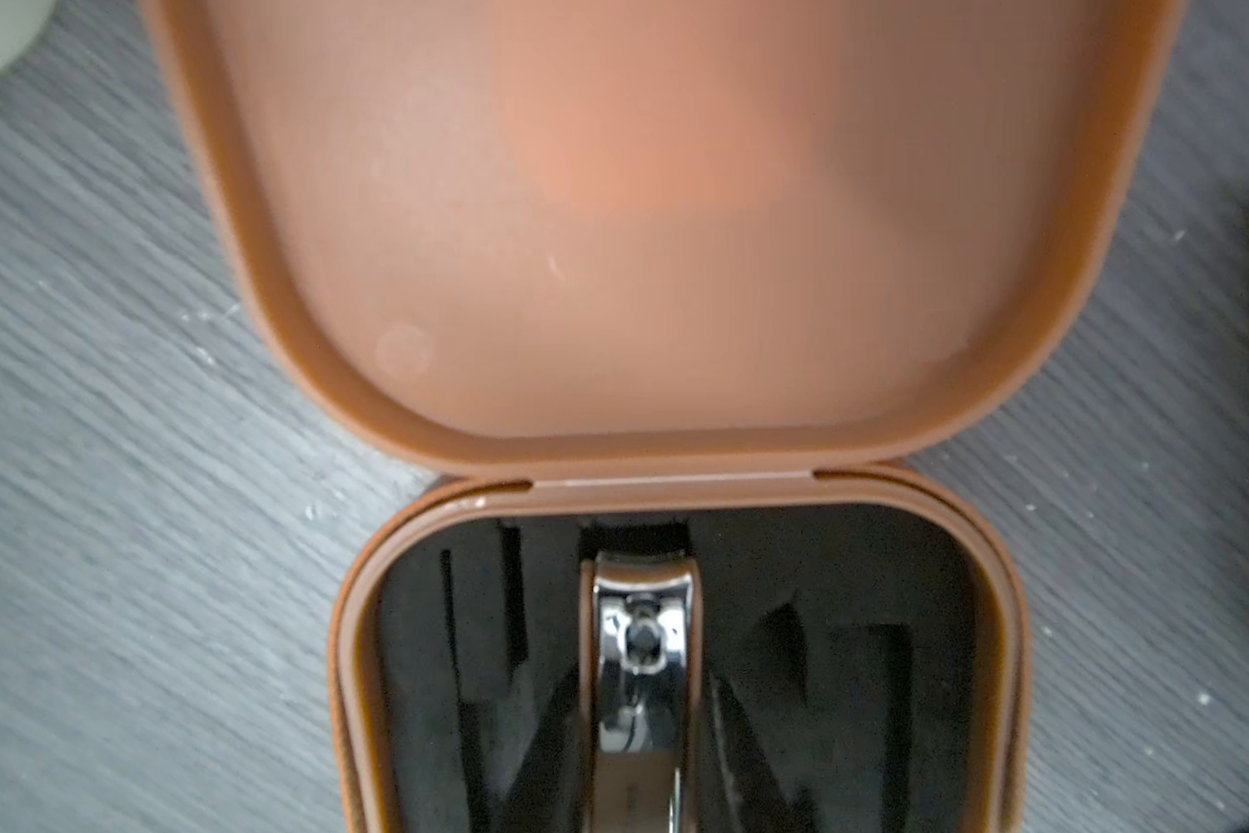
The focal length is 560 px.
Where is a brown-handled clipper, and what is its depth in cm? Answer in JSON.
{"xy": [642, 596], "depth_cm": 7.8}
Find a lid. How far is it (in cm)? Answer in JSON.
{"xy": [664, 176], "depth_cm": 7.3}
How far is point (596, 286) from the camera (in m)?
0.076
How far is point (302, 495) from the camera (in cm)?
10.0
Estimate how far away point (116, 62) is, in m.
0.085
